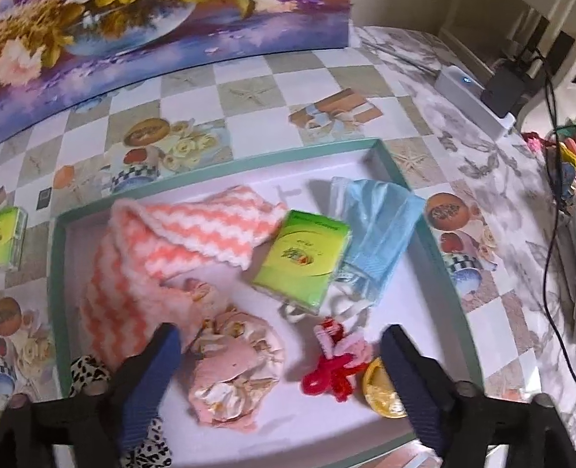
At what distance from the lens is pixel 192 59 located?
12.89 inches

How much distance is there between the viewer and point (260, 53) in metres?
0.346

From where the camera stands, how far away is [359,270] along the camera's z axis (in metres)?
0.211

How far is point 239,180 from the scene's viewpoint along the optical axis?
254 mm

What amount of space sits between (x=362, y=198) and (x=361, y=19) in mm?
398

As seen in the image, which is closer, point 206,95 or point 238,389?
point 238,389

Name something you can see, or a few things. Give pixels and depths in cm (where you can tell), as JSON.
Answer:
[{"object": "pink floral scrunchie", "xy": [238, 370], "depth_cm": 16.9}, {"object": "teal-rimmed tray", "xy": [431, 253], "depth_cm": 22.3}, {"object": "red-and-pink hair tie", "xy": [337, 365]}, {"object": "coral zigzag towel", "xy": [184, 237], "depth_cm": 17.9}]

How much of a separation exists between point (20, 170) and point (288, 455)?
42.5 centimetres

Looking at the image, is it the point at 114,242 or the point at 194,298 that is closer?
the point at 114,242

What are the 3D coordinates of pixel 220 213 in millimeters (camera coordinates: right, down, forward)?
(-46, -14, 204)

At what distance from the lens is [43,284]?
21.4 cm

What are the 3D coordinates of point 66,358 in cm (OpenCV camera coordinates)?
(-17.4, 9.7, 17.7)

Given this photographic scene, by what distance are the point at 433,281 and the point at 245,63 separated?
32.9 centimetres

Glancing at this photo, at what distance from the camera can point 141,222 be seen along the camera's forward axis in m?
0.163

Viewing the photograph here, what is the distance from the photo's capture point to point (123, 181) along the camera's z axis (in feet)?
0.857

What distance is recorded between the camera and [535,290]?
0.770 ft

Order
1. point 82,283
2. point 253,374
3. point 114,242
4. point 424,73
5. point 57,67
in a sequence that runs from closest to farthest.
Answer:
point 114,242
point 253,374
point 82,283
point 57,67
point 424,73

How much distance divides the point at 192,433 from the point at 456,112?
0.448 metres
